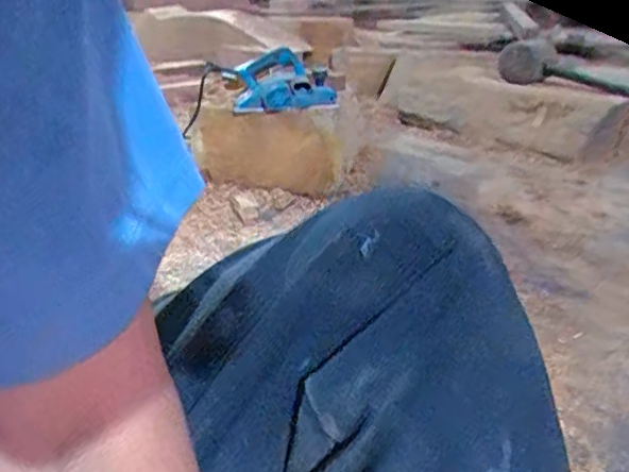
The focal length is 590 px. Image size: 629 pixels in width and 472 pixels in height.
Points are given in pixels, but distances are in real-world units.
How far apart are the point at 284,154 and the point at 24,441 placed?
1.196 m

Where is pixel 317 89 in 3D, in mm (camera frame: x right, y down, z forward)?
(6, -341, 1388)

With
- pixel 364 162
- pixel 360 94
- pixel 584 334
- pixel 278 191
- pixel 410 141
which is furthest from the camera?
pixel 360 94

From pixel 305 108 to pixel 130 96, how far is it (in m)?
1.153

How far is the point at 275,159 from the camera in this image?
138.1cm

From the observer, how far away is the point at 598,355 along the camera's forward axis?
100.6 cm

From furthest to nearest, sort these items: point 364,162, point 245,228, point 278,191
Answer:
point 364,162 > point 278,191 > point 245,228

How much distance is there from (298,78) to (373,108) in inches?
31.48

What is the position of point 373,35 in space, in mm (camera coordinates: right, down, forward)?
(249, -846, 2510)

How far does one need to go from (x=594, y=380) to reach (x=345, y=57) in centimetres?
184.4

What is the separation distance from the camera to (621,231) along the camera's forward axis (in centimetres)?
145.9

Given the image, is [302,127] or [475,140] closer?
[302,127]

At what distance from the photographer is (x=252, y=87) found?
1.421m

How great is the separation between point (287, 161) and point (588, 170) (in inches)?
29.05

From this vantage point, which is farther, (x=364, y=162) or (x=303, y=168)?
(x=364, y=162)

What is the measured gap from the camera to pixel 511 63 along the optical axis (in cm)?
174.4

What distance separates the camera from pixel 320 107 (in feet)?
4.472

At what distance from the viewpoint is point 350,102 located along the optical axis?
1708 millimetres

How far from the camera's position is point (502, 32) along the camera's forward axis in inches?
87.25

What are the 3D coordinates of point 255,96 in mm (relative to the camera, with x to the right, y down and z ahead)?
(-140, -332, 1411)

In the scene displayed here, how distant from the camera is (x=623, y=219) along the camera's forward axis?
1478 millimetres

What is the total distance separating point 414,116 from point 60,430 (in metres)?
1.838

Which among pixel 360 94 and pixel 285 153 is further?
pixel 360 94
